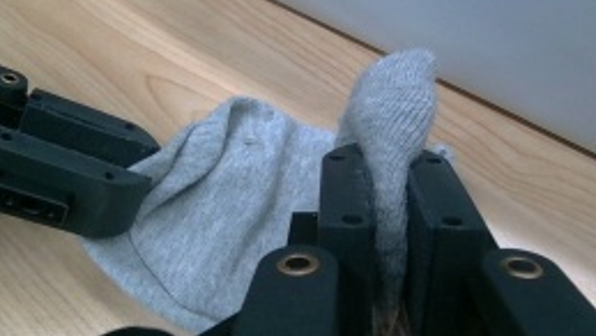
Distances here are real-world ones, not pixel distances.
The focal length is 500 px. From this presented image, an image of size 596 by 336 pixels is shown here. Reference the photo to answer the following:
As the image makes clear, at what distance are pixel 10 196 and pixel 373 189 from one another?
0.333 ft

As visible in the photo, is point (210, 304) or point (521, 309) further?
point (210, 304)

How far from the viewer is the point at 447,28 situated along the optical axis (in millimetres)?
173

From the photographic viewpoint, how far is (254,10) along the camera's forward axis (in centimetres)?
23.5

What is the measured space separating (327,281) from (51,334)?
0.13m

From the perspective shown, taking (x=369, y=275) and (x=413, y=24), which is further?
(x=413, y=24)

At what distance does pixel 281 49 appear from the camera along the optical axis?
21.9 centimetres

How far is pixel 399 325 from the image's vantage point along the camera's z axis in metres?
0.09

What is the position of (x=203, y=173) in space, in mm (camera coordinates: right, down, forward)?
(-31, 2, 170)

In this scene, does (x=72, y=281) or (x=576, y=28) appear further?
(x=72, y=281)

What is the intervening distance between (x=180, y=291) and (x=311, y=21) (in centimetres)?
13.3

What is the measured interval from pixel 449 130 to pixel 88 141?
0.13 metres

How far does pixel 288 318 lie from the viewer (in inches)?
2.38

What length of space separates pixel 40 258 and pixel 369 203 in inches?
5.40

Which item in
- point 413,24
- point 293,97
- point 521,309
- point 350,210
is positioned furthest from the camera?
point 293,97

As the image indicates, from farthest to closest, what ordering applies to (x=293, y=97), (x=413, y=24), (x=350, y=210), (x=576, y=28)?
(x=293, y=97) → (x=413, y=24) → (x=576, y=28) → (x=350, y=210)

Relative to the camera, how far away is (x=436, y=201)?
83 millimetres

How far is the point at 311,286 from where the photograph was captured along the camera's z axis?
66mm

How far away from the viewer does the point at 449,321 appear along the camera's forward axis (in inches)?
3.08

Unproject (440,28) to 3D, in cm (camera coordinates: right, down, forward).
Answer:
(5.1, -5.0, 17.5)

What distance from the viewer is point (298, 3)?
0.22 meters

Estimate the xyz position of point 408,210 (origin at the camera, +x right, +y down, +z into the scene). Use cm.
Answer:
(2.1, 0.8, 9.1)

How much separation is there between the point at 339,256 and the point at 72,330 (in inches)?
4.71
